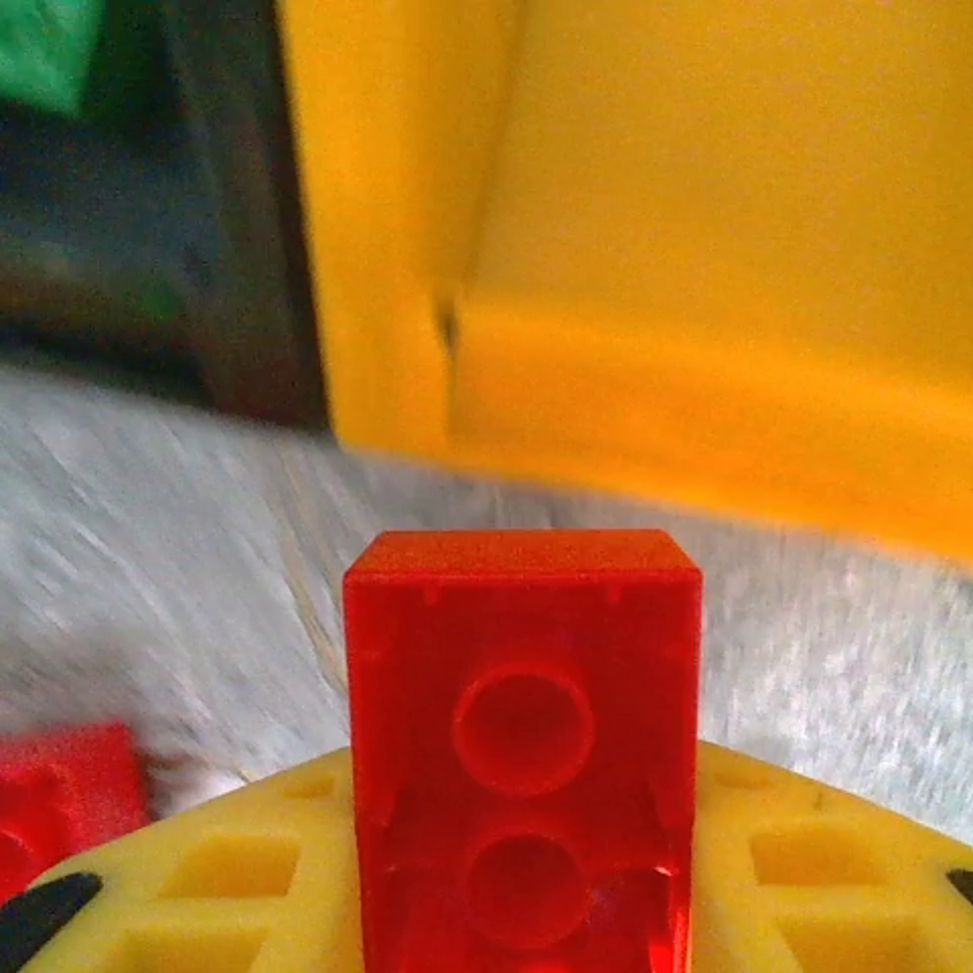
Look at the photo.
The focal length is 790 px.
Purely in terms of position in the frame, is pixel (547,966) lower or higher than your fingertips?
lower
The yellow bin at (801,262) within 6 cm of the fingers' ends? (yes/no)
no
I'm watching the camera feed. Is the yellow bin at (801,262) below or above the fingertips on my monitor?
above
